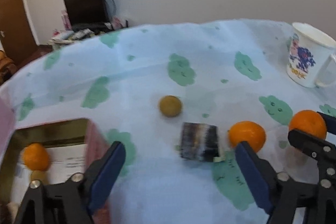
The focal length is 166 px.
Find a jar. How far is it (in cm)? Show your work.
Position in the image: (200, 141)
Edge pixels: (180, 140), (218, 144)
Apparent span = √((218 − 180)² + (144 − 140)²) = 38 px
Physical span ≈ 3.5 cm
Distance = focal length × physical span / apparent span = 166 × 3.5 / 38 = 15.3 cm
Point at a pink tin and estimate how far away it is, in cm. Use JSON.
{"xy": [49, 127], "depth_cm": 15.0}
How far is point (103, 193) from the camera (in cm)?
6.8
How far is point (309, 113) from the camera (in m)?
0.130
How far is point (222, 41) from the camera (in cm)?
28.7
